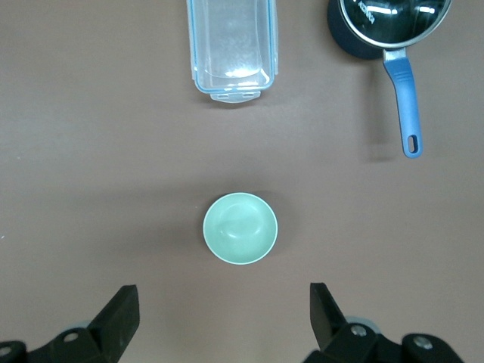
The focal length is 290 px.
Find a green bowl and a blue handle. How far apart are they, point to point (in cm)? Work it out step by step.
Green bowl: at (240, 227), depth ≈ 57.5 cm
Blue handle: at (404, 98), depth ≈ 45.1 cm
Offset in the image plane ≈ 33.7 cm
Depth offset = 57.5 − 45.1 = 12.4 cm
Total distance = √(offset in the image plane² + depth offset²) = √(33.7² + 12.4²) = 35.9 cm
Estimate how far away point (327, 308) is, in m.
0.121
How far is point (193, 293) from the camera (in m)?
0.604
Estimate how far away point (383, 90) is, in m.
0.541
